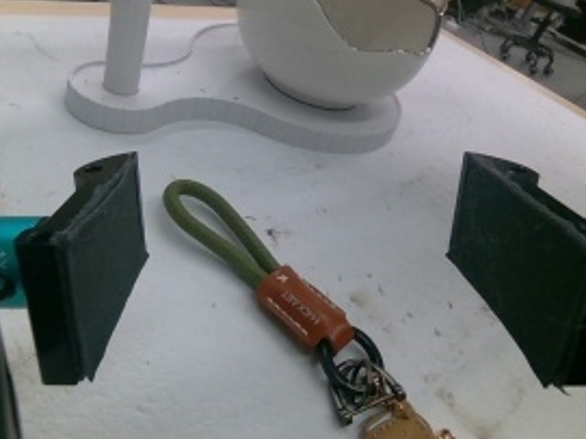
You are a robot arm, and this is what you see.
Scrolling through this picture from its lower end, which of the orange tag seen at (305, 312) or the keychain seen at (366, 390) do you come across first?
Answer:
the keychain
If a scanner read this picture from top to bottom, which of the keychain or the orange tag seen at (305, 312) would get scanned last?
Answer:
the keychain
